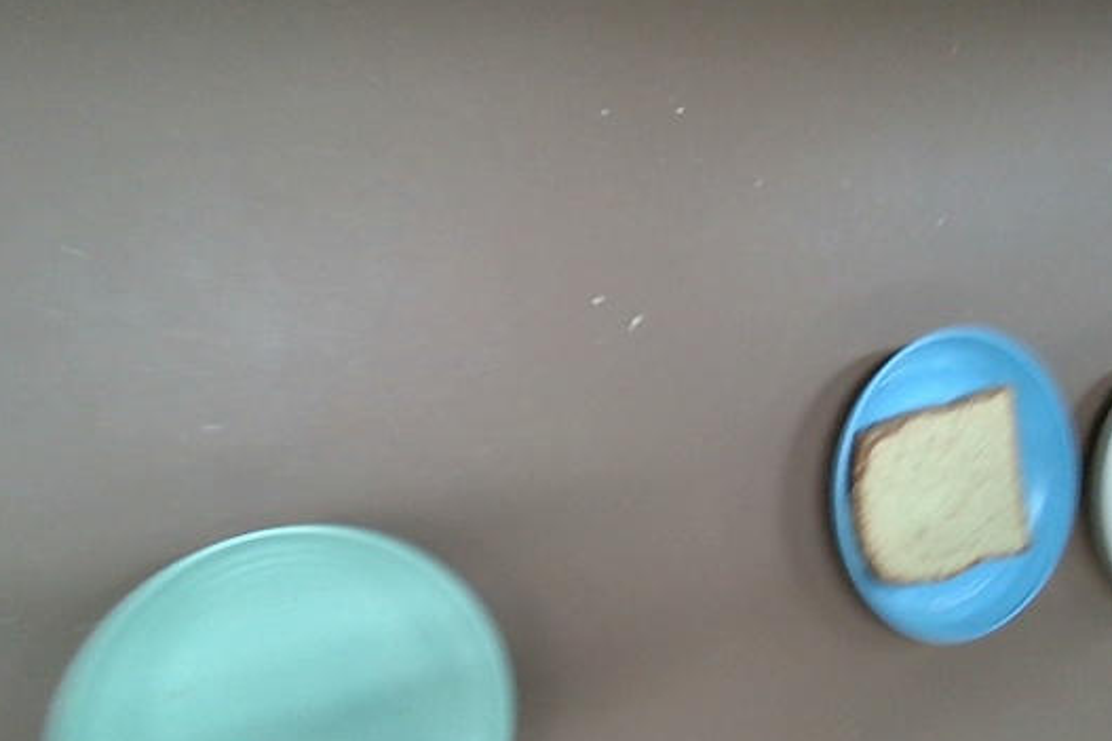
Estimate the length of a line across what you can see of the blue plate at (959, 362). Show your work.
Physical span ≈ 20.7 cm
Opposite edges: (955, 328), (955, 642)
Span in the image = 642 − 328 = 314 px
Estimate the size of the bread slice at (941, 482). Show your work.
Physical span ≈ 10.9 cm
Opposite edges: (920, 409), (967, 569)
Span in the image = √((967 − 920)² + (569 − 409)²) = 167 px
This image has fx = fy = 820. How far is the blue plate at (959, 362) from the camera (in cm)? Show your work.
Depth = focal length × physical span / span in the image = 820 × 20.7 / 314 = 54.1 cm
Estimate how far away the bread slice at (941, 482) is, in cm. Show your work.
Depth = focal length × physical span / span in the image = 820 × 10.9 / 167 = 53.5 cm
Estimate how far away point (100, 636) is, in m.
0.34
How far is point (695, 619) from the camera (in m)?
0.48
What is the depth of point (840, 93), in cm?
50.0
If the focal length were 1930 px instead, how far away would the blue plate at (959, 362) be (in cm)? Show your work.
Depth = focal length × physical span / span in the image = 1930 × 20.7 / 314 = 127.2 cm
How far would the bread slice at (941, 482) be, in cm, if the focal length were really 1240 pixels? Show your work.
Depth = focal length × physical span / span in the image = 1240 × 10.9 / 167 = 80.9 cm
